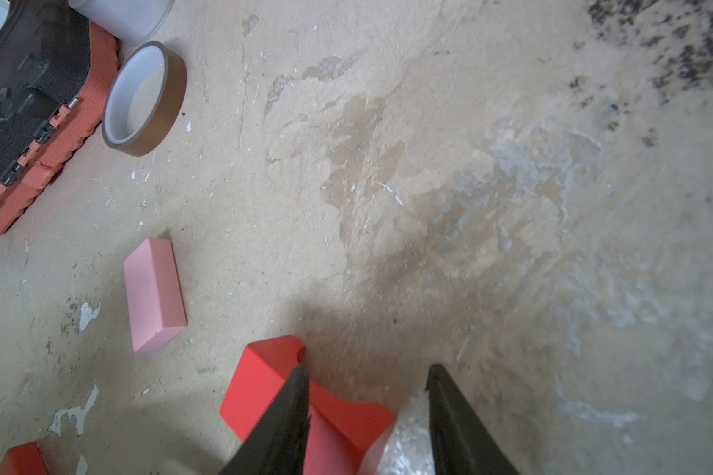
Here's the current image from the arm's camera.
> How broad is the pink block @ <150, 271>?
34 millimeters.
> Which is further into the scene, the pink block @ <150, 271> or the red arch block @ <348, 426>?
The pink block.
> How much does the pink block @ <150, 271> measure along its longest side?
65 millimeters.
